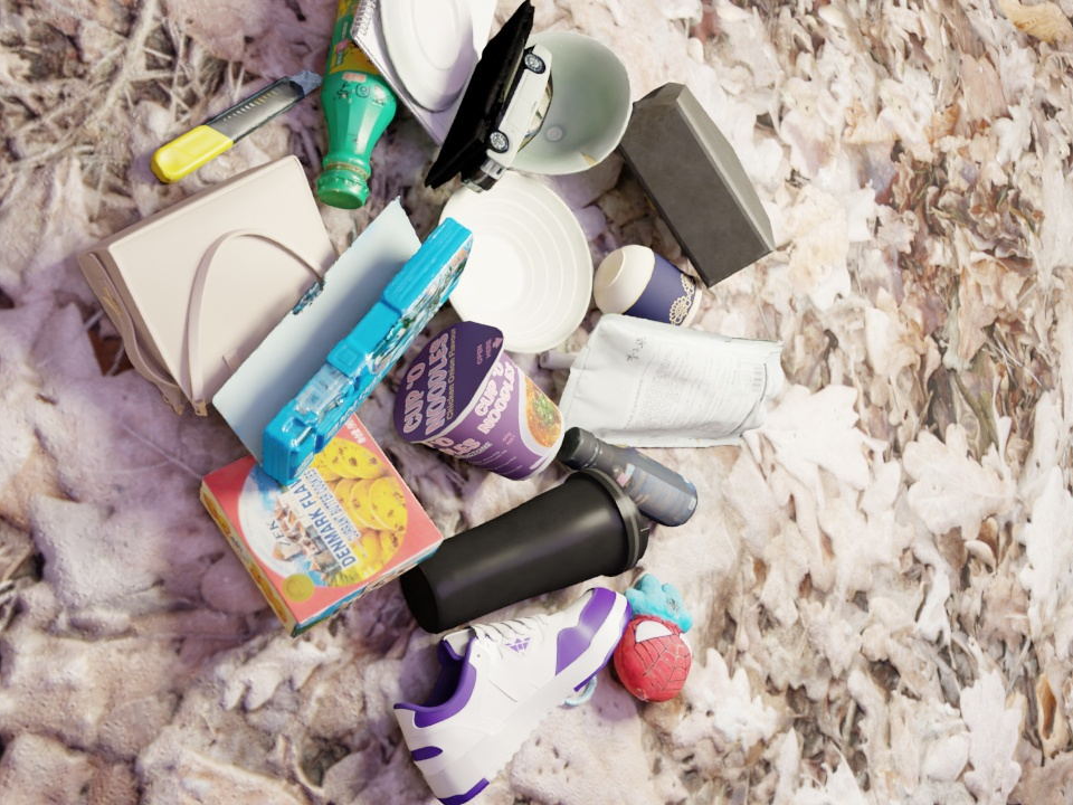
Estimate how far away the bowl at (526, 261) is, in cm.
98.8
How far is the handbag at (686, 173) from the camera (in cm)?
110.0
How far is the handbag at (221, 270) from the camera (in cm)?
83.3
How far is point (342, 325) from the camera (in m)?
0.785
